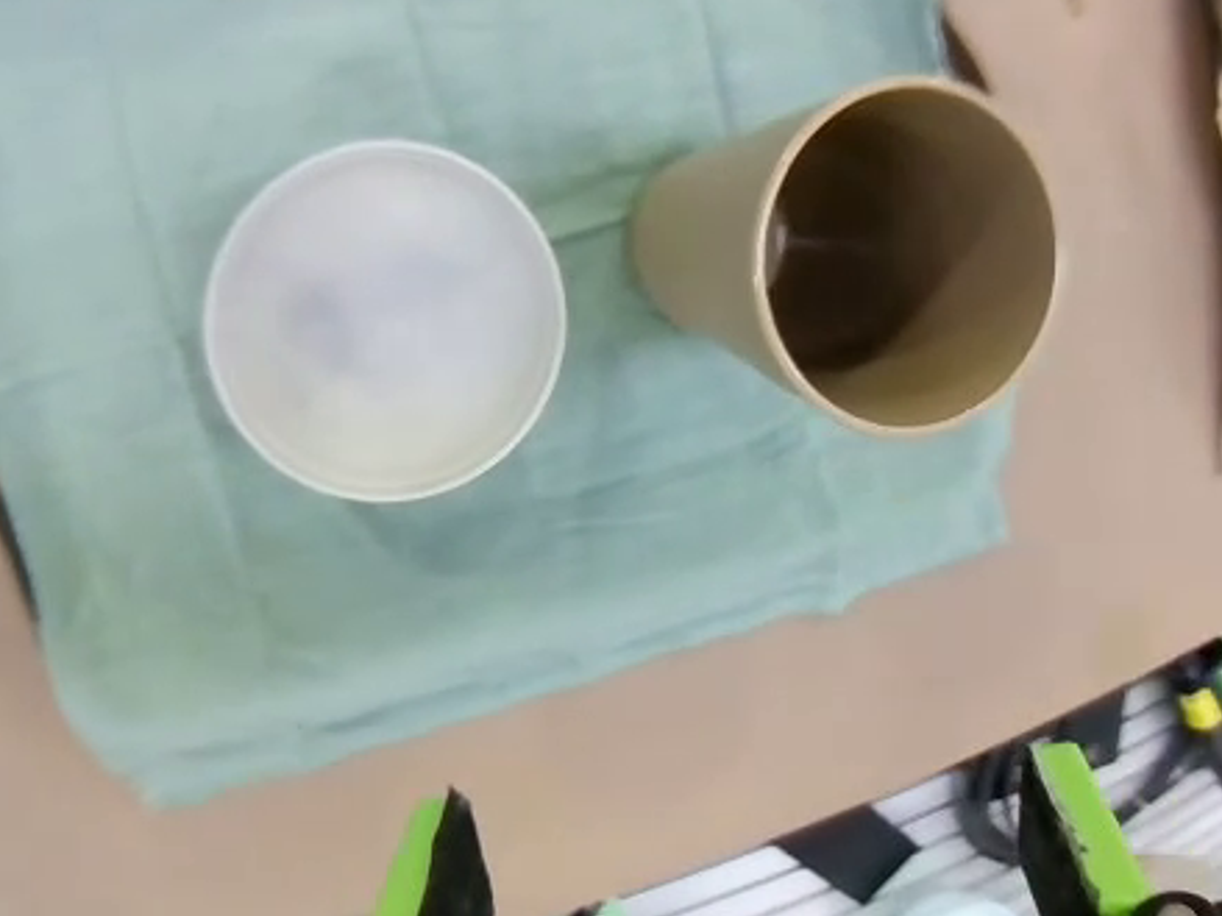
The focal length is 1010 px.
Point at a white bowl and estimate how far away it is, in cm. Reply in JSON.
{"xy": [385, 318], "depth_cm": 34.3}
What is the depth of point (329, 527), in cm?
37.1
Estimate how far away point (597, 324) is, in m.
0.394
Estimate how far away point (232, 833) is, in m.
0.384
